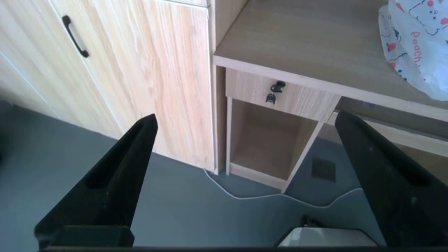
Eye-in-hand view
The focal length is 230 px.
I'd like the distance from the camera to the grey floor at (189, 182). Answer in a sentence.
Its depth is about 114.6 cm.
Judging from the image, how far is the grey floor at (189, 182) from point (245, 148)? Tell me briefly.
~33.0 cm
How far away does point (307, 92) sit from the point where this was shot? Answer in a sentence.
Its depth is about 57.0 cm.
